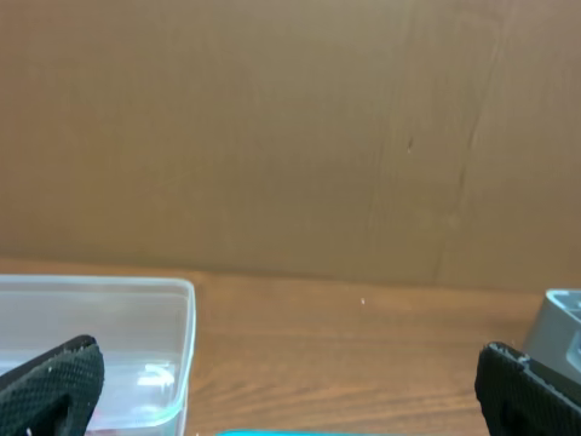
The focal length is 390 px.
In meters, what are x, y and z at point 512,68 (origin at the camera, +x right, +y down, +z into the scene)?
(0.329, -0.222, 0.577)

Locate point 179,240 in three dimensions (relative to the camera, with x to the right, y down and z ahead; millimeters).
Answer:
(-183, 37, 651)

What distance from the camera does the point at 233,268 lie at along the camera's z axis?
2.204 feet

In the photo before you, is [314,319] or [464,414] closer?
[464,414]

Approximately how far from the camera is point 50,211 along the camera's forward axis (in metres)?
0.62

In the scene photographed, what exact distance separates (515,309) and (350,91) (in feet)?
1.50

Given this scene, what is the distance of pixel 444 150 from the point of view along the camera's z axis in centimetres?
61.8

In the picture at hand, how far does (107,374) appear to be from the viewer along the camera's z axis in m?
0.41

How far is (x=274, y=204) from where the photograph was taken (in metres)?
0.64

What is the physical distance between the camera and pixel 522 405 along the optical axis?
0.08 meters

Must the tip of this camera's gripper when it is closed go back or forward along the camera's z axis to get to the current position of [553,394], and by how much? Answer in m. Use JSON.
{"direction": "back", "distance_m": 0.026}

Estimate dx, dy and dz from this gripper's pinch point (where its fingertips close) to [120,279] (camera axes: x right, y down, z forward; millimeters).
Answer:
(-175, 29, 309)

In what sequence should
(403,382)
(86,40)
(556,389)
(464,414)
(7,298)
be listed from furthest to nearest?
1. (86,40)
2. (403,382)
3. (464,414)
4. (7,298)
5. (556,389)

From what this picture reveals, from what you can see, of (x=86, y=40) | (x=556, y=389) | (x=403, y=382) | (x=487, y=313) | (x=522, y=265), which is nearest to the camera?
(x=556, y=389)

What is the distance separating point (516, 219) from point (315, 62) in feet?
1.41

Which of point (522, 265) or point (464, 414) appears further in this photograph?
point (522, 265)

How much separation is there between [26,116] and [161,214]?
0.784ft

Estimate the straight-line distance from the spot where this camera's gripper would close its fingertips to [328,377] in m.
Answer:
0.39

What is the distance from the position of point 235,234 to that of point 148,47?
0.997ft

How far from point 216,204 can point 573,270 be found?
25.55 inches

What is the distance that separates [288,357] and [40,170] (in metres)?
0.47

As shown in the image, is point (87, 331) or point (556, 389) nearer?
point (556, 389)

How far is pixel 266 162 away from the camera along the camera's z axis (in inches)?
24.06

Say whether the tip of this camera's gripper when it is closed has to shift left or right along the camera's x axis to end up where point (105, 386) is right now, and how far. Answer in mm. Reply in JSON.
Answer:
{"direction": "left", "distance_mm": 187}

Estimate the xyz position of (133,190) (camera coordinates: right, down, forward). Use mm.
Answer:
(-247, -43, 619)

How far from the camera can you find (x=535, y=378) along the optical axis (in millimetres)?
74

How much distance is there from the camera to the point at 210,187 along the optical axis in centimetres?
62.2
